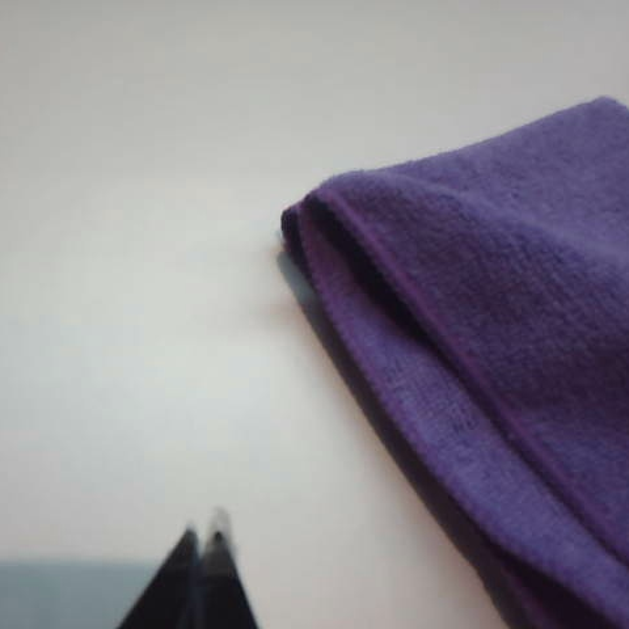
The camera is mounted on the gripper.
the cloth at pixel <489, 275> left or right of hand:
right
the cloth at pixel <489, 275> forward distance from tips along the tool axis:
0.074 m
